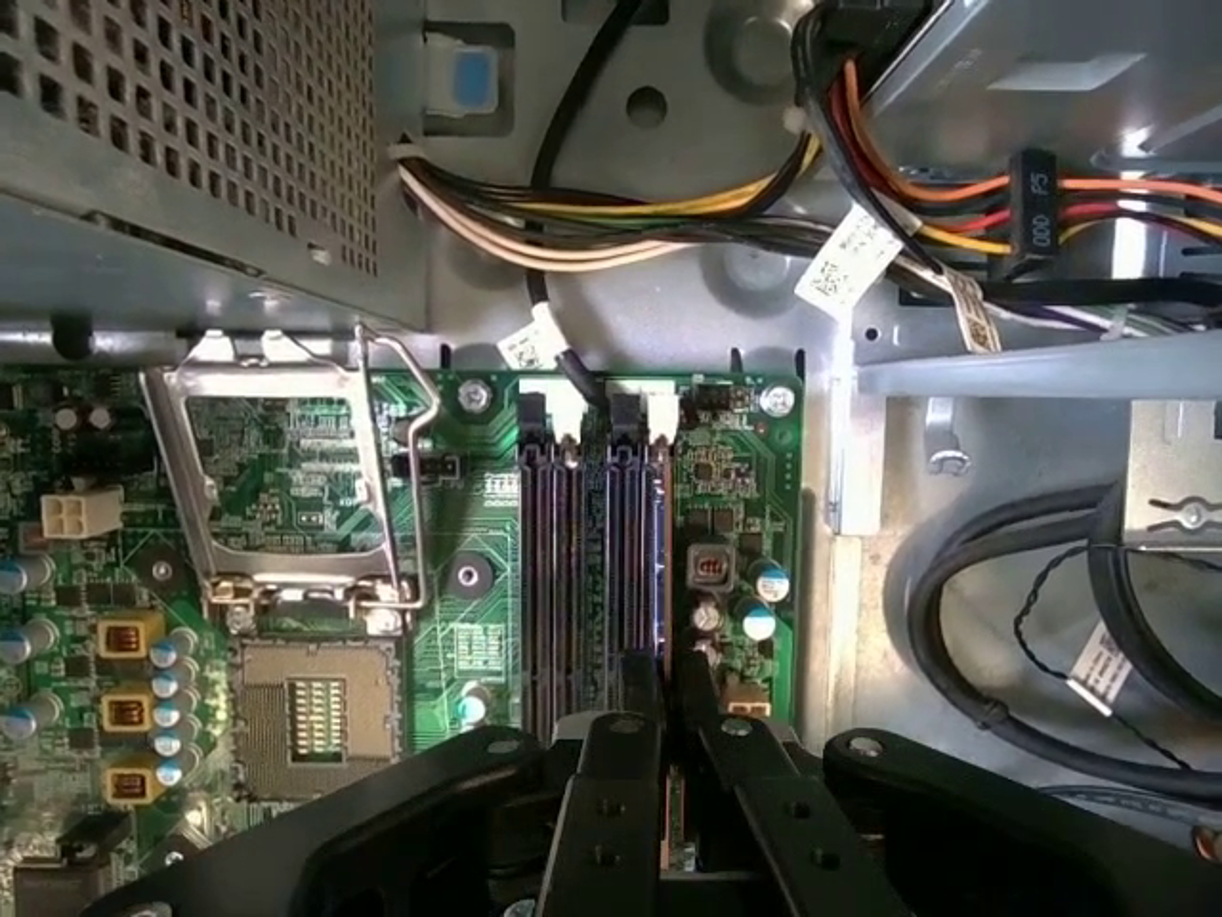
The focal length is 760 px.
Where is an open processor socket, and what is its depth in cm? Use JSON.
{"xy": [306, 715], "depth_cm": 18.5}
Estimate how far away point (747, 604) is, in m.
0.18
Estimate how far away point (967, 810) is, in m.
0.09
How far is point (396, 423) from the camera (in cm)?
17.2
